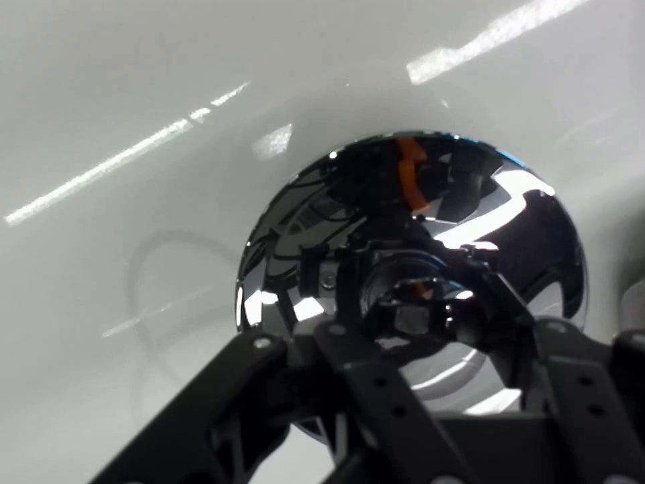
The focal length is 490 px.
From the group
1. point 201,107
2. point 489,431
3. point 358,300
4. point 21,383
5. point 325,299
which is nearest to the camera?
point 489,431

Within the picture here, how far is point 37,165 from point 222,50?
0.114 m

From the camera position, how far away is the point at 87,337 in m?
0.296

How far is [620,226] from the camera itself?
252 millimetres

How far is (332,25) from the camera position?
21.9 cm

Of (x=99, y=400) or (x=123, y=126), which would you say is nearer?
(x=123, y=126)

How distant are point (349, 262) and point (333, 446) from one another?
0.077 m

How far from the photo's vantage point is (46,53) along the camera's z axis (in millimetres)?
231

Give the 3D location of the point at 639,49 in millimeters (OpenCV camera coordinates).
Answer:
(141, -85, 217)

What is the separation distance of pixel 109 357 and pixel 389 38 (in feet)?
0.793

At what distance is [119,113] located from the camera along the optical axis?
0.241 m

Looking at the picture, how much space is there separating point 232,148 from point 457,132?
11.0 centimetres

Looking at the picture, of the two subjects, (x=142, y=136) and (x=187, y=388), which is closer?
(x=187, y=388)

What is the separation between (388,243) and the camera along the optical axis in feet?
0.577

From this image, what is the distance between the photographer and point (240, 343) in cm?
12.0

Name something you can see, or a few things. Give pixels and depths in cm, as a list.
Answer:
- lid [435,167]: 17.6 cm

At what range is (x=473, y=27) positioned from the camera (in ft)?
0.711

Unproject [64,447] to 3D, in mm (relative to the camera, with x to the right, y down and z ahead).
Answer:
(-174, 139, 336)
